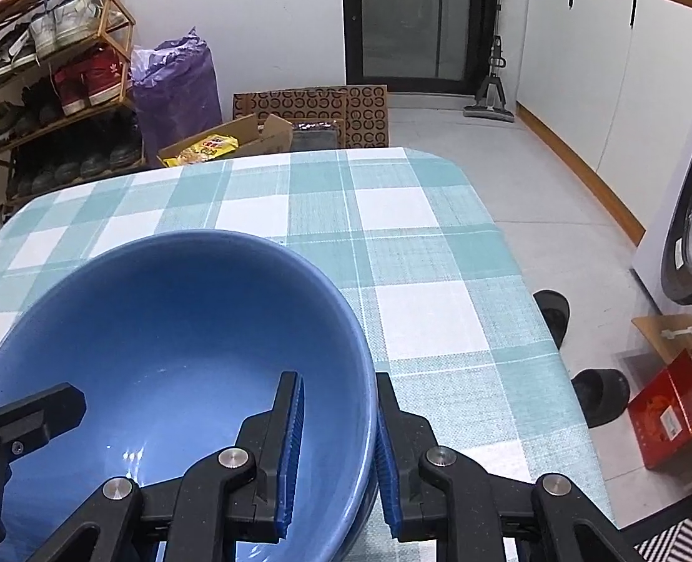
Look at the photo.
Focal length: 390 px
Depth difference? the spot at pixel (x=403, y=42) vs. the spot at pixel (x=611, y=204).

0.44 meters farther.

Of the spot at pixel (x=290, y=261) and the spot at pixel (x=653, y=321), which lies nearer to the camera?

That would be the spot at pixel (x=290, y=261).

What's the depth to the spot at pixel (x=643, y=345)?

The camera is 0.77 meters from the spot at pixel (x=643, y=345).

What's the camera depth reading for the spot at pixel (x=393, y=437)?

Close to 0.09 meters.

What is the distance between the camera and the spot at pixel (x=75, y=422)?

Roughly 0.12 meters.

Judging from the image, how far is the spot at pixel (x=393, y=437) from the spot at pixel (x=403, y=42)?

Around 1.94 meters, point to point.

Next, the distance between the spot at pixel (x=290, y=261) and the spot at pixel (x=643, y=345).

About 1.03 meters.

